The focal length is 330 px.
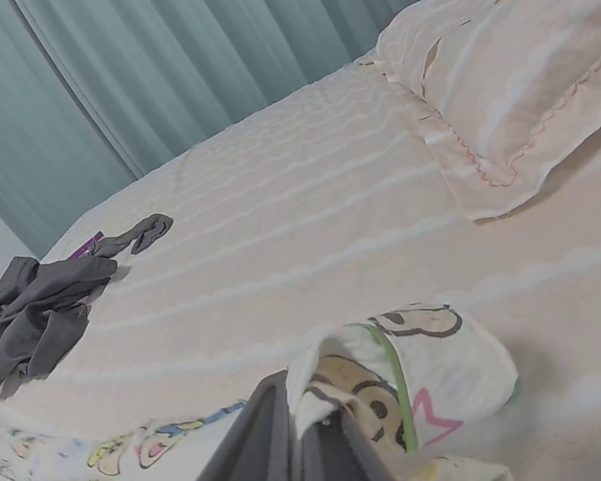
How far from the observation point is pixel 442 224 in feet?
0.791

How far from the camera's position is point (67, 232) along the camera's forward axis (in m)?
1.372

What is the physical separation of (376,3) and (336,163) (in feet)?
3.705

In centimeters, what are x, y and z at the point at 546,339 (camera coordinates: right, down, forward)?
(12.7, 5.3, 14.4)

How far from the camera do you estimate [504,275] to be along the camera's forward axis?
184 mm

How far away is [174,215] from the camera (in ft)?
2.042

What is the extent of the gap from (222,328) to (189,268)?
0.489 feet

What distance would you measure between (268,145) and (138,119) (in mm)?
1154

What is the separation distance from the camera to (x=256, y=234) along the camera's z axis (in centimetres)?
38.0

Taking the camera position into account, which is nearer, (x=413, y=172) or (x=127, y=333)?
(x=413, y=172)

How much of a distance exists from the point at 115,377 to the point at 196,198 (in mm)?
397

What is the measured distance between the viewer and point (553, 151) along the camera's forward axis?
0.656ft

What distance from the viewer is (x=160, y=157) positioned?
1.566 m

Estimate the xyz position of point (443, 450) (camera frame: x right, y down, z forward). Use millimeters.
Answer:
(65, 96, 130)

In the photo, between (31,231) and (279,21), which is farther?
(31,231)

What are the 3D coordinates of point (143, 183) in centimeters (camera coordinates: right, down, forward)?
(-62.1, -21.7, 119.8)

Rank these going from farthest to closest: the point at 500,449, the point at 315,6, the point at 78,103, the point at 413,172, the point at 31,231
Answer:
1. the point at 31,231
2. the point at 78,103
3. the point at 315,6
4. the point at 413,172
5. the point at 500,449

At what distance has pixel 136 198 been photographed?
1.009m

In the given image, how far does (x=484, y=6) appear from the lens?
0.998 ft

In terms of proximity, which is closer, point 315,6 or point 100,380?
point 100,380

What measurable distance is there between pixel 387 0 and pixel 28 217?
264.9 cm

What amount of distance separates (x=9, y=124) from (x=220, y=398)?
2.298 meters

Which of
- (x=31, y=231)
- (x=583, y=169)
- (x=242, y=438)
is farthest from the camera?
(x=31, y=231)
